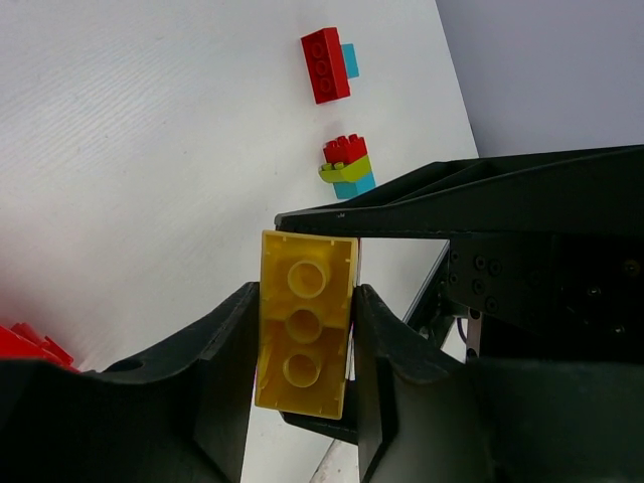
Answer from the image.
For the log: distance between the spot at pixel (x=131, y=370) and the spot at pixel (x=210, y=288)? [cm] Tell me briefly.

Estimated: 26.5 cm.

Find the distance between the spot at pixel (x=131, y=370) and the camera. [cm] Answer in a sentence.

It's 6.8 cm away.

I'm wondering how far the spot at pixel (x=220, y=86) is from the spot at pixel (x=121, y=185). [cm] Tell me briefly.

11.6 cm or so.

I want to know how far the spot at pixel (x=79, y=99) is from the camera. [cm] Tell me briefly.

Maybe 24.7 cm.

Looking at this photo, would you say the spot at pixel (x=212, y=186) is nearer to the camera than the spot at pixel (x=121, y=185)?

Nope

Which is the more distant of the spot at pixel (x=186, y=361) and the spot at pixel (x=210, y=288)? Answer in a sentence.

The spot at pixel (x=210, y=288) is farther.

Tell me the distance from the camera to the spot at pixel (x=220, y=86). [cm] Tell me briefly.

Roughly 31.8 cm.

